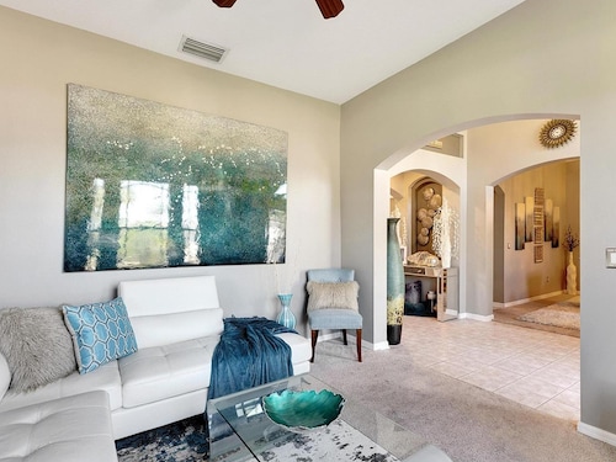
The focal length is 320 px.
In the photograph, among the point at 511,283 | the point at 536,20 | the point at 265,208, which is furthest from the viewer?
the point at 511,283

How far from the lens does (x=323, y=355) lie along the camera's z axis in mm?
3444

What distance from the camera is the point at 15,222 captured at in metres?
2.25

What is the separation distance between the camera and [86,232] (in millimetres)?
2495

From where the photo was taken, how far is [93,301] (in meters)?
2.52

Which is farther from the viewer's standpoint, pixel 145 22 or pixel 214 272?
pixel 214 272

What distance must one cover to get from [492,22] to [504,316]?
4.53m

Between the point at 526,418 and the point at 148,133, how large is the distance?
373 centimetres

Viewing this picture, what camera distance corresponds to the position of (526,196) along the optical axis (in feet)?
21.6

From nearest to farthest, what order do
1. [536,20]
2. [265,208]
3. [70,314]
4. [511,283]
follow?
[70,314] < [536,20] < [265,208] < [511,283]

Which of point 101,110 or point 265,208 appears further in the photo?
point 265,208

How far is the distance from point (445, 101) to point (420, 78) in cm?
42

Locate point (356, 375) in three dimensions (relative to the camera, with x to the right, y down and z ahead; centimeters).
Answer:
(45, 135, 297)

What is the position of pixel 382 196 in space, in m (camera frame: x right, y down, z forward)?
(0.88, -0.41, 3.83)

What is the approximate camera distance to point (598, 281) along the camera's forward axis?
2123 mm

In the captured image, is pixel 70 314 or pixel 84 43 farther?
pixel 84 43

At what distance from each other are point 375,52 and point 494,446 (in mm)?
3203

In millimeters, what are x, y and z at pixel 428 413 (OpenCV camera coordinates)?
(866, 1325, 2328)

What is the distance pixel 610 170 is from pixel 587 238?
0.44 metres

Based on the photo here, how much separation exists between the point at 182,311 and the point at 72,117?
180 cm

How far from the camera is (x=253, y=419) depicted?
1.67 metres

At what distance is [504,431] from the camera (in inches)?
83.9

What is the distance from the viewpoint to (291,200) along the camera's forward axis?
12.1ft
